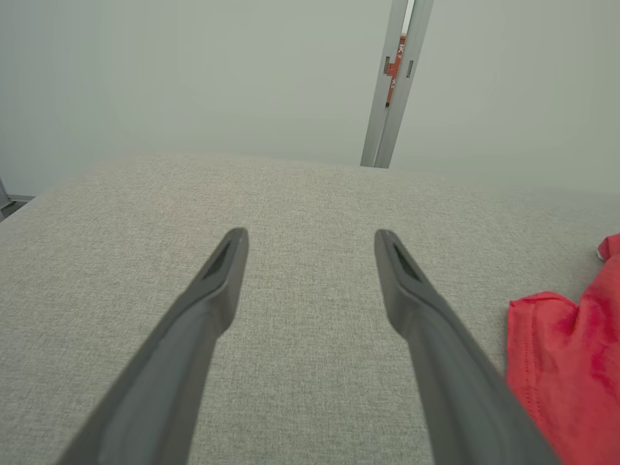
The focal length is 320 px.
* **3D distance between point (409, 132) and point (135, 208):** 64.6 cm.
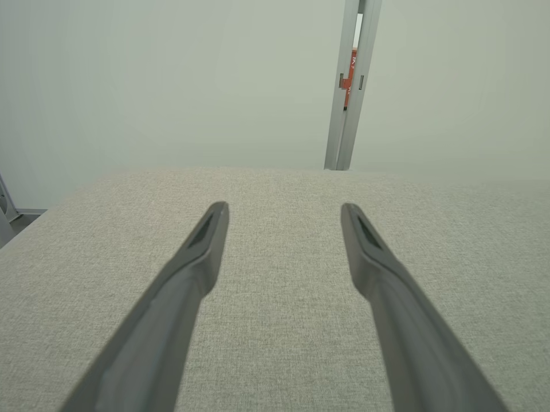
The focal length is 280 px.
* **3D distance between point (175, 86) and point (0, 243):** 57.9 cm.
